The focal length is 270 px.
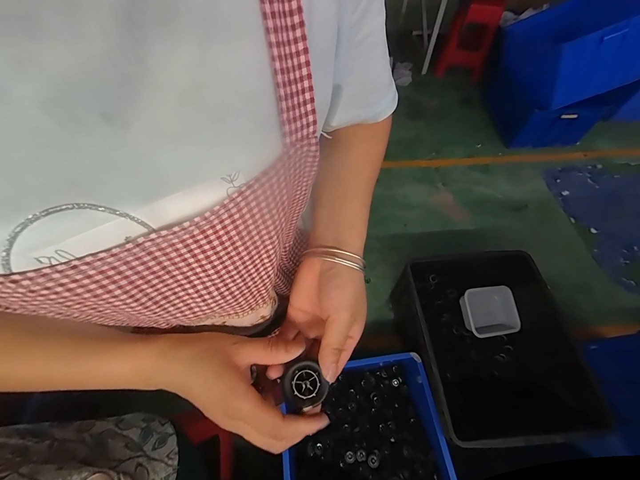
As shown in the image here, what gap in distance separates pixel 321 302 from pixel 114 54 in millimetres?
204

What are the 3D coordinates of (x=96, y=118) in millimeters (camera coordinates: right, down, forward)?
(-97, -53, 119)

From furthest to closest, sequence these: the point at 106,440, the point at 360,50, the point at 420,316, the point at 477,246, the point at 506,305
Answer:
the point at 477,246 > the point at 506,305 > the point at 420,316 > the point at 106,440 > the point at 360,50

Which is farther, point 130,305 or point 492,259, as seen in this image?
point 492,259

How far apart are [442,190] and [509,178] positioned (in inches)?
15.84

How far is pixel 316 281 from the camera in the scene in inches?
10.02

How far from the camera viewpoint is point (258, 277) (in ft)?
0.64

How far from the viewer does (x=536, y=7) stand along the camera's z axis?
76.64 inches

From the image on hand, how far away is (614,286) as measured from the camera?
1.27m

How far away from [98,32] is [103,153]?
0.152 feet

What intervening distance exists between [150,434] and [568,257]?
1837 millimetres

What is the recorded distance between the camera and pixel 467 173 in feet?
5.53

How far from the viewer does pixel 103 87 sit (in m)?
0.12

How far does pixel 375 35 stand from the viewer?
0.23 metres

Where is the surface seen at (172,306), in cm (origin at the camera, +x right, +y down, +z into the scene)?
(-9.5, 4.3, 17.6)

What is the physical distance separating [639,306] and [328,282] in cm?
167.5

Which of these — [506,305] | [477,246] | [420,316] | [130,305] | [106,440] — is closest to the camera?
[130,305]

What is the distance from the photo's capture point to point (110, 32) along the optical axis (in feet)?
0.36

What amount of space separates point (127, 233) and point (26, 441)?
1.575 ft

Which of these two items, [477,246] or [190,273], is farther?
[477,246]

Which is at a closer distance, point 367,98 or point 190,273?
point 190,273

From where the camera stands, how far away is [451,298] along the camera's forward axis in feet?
3.70

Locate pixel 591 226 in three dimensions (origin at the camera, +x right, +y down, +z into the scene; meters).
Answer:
(1.403, -0.068, 1.414)
